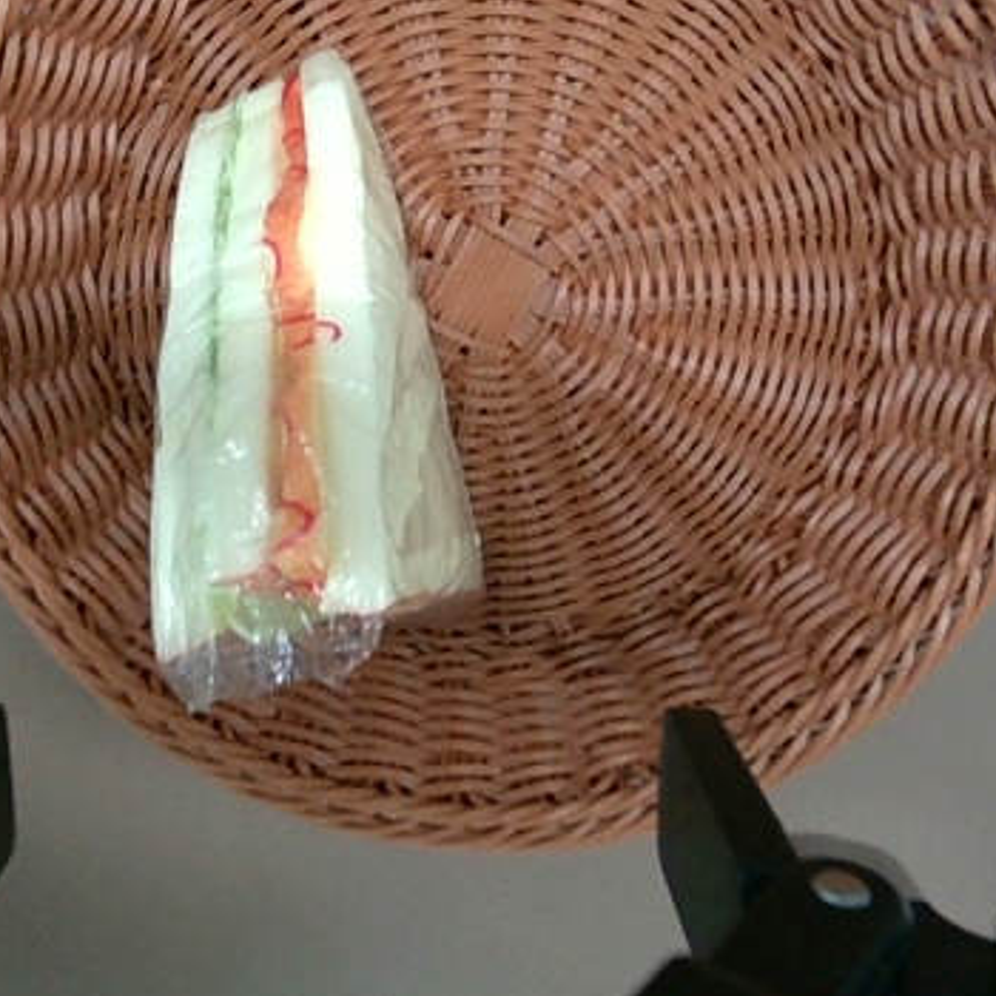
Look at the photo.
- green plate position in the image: not in frame
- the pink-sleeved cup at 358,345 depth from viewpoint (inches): not in the image
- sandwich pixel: 291,399
